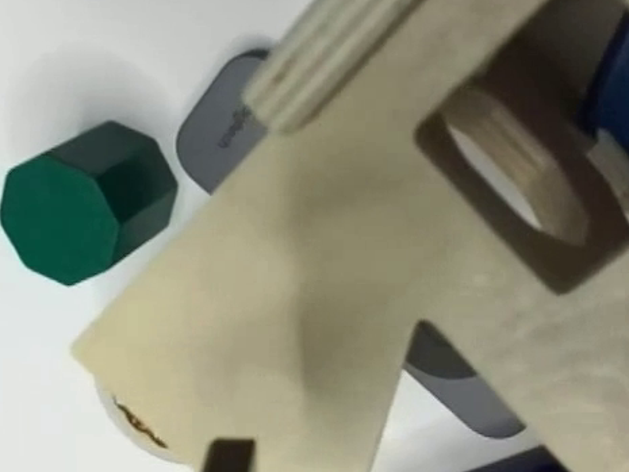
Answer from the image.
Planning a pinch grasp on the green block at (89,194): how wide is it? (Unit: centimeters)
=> That'd be about 3.6 centimeters.
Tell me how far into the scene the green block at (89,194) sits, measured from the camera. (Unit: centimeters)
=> It's 28.0 centimeters away.
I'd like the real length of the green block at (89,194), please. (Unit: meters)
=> About 0.052 meters.
